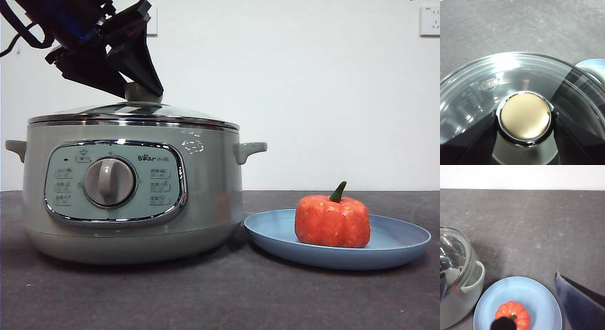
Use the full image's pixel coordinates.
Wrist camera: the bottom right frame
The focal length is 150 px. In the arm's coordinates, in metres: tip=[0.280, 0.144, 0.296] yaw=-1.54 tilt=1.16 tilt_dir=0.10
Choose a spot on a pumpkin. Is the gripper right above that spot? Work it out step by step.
Pumpkin: at (513, 315)
Where the gripper would land: (512, 324)
Error right in the picture ≈ -0.004 m
Error up in the picture ≈ 0.051 m
Picture right, in the arm's axes = (cos(yaw), sin(yaw)) = (cos(-1.54), sin(-1.54)) = (0.031, -1.000)
Picture up, in the arm's axes = (-sin(yaw), cos(yaw)) = (1.000, 0.031)
Move = error right * picture right + error up * picture up = -0.004 * (0.031, -1.000) + 0.051 * (1.000, 0.031) = (0.051, 0.006) m
Target = tip + move = (0.280, 0.144) + (0.051, 0.006) = (0.331, 0.150) m
Distance to move = sqrt(0.051^2 + 0.006^2) = 0.051 m
Lined up (within 0.02 m)? 0.051 >= 0.02, so no
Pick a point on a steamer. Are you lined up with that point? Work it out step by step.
Steamer: at (457, 295)
Where the gripper would land: (512, 324)
Error right in the picture ≈ -0.114 m
Error up in the picture ≈ 0.078 m
Picture right, in the arm's axes = (cos(yaw), sin(yaw)) = (cos(-1.54), sin(-1.54)) = (0.031, -1.000)
Picture up, in the arm's axes = (-sin(yaw), cos(yaw)) = (1.000, 0.031)
Move = error right * picture right + error up * picture up = -0.114 * (0.031, -1.000) + 0.078 * (1.000, 0.031) = (0.074, 0.116) m
Target = tip + move = (0.280, 0.144) + (0.074, 0.116) = (0.354, 0.260) m
Distance to move = sqrt(0.074^2 + 0.116^2) = 0.138 m
Lined up (within 0.02 m)? 0.138 >= 0.02, so no
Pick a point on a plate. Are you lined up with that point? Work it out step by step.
Plate: at (540, 302)
Where the gripper would land: (512, 324)
Error right in the picture ≈ 0.061 m
Error up in the picture ≈ 0.098 m
Picture right, in the arm's axes = (cos(yaw), sin(yaw)) = (cos(-1.54), sin(-1.54)) = (0.031, -1.000)
Picture up, in the arm's axes = (-sin(yaw), cos(yaw)) = (1.000, 0.031)
Move = error right * picture right + error up * picture up = 0.061 * (0.031, -1.000) + 0.098 * (1.000, 0.031) = (0.100, -0.058) m
Target = tip + move = (0.280, 0.144) + (0.100, -0.058) = (0.380, 0.086) m
Distance to move = sqrt(0.100^2 + (-0.058)^2) = 0.116 m
Lined up (within 0.02 m)? 0.116 >= 0.02, so no
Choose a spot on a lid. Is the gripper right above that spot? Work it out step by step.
Lid: at (443, 251)
Where the gripper would land: (512, 324)
Error right in the picture ≈ -0.196 m
Error up in the picture ≈ 0.234 m
Picture right, in the arm's axes = (cos(yaw), sin(yaw)) = (cos(-1.54), sin(-1.54)) = (0.031, -1.000)
Picture up, in the arm's axes = (-sin(yaw), cos(yaw)) = (1.000, 0.031)
Move = error right * picture right + error up * picture up = -0.196 * (0.031, -1.000) + 0.234 * (1.000, 0.031) = (0.228, 0.203) m
Target = tip + move = (0.280, 0.144) + (0.228, 0.203) = (0.508, 0.347) m
Distance to move = sqrt(0.228^2 + 0.203^2) = 0.305 m
Lined up (within 0.02 m)? 0.305 >= 0.02, so no
